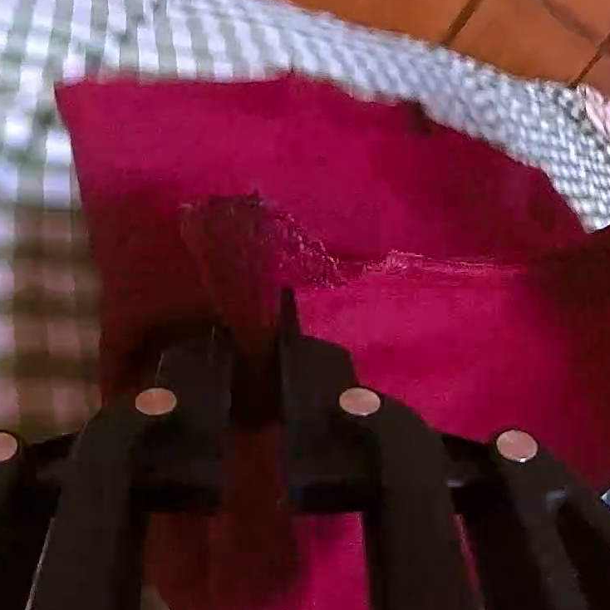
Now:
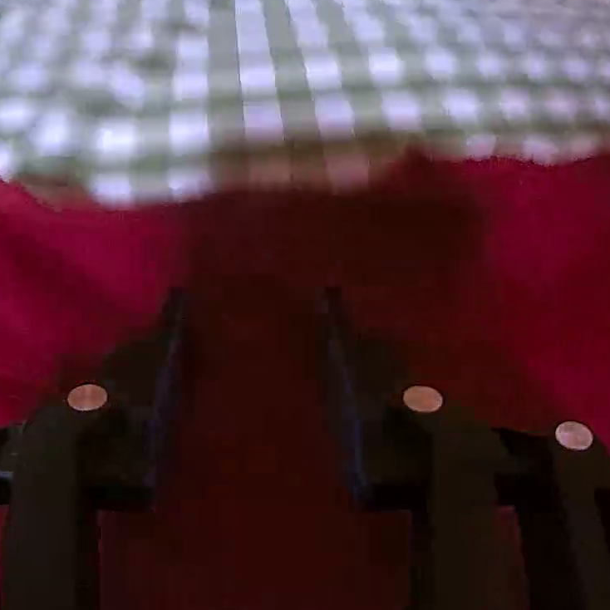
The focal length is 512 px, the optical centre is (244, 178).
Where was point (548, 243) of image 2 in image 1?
[347, 113]
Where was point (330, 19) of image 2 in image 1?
[238, 15]
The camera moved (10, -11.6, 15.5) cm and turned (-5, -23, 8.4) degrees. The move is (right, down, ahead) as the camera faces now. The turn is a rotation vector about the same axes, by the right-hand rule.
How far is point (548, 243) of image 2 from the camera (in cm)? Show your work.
Match in image 1: (347, 113)
Lens distortion: too large to triangulate
Depth by eye ≈ 14.0 cm
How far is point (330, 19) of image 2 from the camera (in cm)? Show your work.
Match in image 1: (238, 15)
Lens distortion: too large to triangulate
Depth by eye ≈ 25.2 cm
